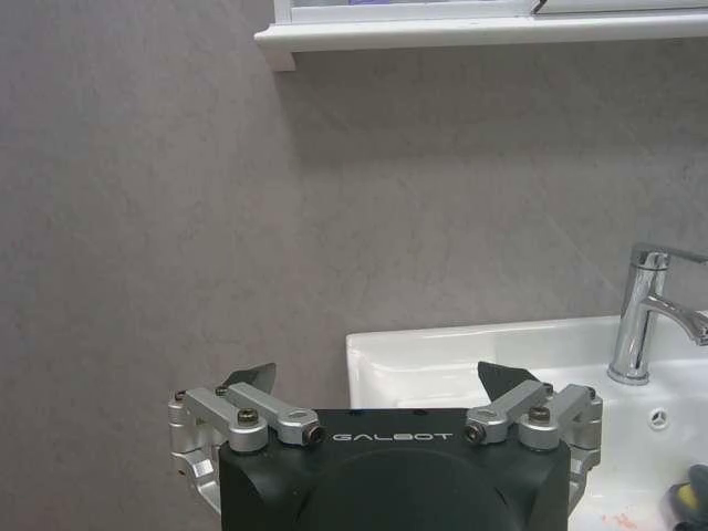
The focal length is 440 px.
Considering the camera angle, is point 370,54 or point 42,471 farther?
point 42,471

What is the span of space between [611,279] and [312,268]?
0.443m

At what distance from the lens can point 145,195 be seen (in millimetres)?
588

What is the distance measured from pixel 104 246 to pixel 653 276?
730mm

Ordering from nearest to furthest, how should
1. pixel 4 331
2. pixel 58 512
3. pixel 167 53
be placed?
pixel 167 53, pixel 4 331, pixel 58 512

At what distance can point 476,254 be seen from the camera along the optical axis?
626mm

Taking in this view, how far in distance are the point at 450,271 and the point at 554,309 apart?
173mm

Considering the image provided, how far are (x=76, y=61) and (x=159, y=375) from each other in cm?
43.9

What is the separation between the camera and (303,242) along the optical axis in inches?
24.09

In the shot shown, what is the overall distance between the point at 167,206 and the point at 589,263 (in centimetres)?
60.7

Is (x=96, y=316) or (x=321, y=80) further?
(x=96, y=316)

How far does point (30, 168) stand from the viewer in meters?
0.574

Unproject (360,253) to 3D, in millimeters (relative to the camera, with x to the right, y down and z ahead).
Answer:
(6, -24, 618)

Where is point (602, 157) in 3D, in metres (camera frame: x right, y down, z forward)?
(0.343, -0.157, 0.601)

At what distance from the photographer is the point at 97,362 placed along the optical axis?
64.1cm

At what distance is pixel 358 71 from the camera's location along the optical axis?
0.561 m

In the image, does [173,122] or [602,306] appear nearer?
[173,122]

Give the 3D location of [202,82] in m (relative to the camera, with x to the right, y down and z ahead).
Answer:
(-0.197, -0.243, 0.559)

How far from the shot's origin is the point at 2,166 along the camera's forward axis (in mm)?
572

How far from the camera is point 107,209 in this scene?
0.591 meters

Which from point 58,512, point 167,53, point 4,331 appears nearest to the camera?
point 167,53

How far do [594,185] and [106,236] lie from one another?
68.5 cm

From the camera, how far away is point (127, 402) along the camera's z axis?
658 millimetres
